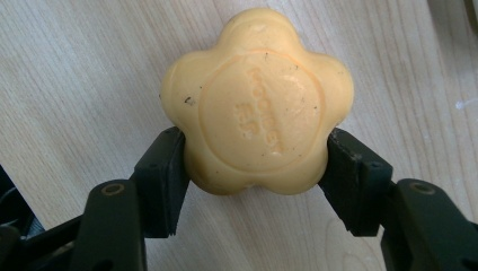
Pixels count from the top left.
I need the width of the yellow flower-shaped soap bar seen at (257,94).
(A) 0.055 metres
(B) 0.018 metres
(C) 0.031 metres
A
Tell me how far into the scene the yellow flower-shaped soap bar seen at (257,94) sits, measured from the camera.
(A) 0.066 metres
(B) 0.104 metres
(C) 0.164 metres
A
